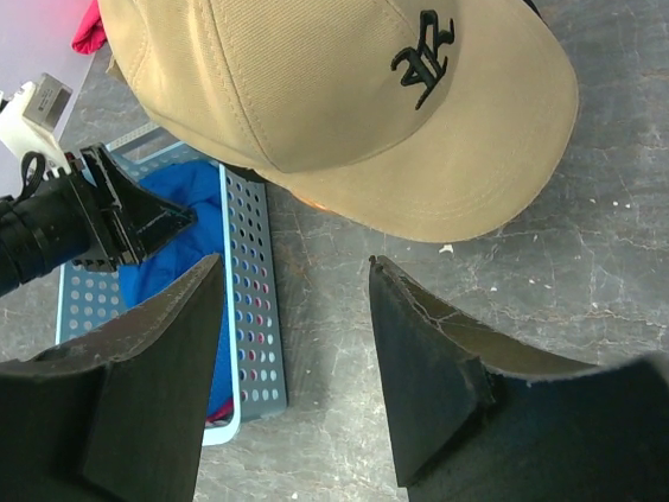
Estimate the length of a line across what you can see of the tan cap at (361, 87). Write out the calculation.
Real span ≈ 24.6 cm
Edges: (131, 87), (575, 87)
Apparent span = 575 − 131 = 444 px
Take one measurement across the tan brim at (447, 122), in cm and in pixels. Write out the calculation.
Real span ≈ 15.6 cm
Edges: (365, 224), (535, 16)
Apparent span = √((535 − 365)² + (224 − 16)²) = 269 px
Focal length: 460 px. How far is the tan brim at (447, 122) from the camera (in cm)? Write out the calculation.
Depth = focal length × real span ÷ apparent span = 460 × 15.6 ÷ 269 = 26.7 cm
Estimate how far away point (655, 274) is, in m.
0.30
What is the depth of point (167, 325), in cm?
8.9
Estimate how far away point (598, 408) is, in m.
0.04
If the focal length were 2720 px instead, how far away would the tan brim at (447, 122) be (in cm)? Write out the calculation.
Depth = focal length × real span ÷ apparent span = 2720 × 15.6 ÷ 269 = 157.7 cm
